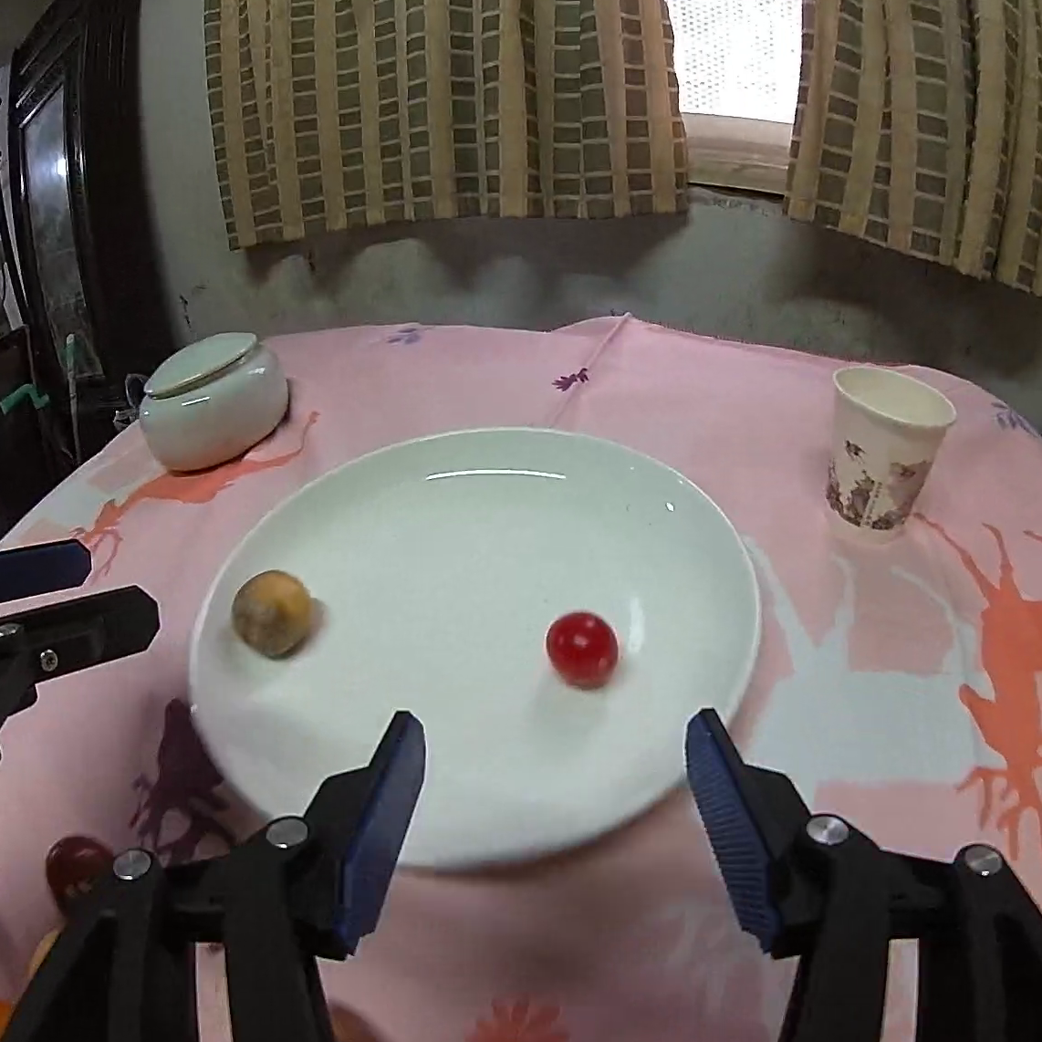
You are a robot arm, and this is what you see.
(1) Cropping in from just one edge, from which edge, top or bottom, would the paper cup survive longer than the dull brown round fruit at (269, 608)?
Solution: Bottom
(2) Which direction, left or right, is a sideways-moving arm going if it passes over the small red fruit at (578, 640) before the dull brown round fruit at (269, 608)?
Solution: Left
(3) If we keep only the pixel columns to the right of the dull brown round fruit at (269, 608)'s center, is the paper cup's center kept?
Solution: Yes
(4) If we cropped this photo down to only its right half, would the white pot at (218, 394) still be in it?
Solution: No
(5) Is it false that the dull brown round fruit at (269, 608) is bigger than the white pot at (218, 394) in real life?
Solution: Yes
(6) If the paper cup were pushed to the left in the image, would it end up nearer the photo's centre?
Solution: Yes
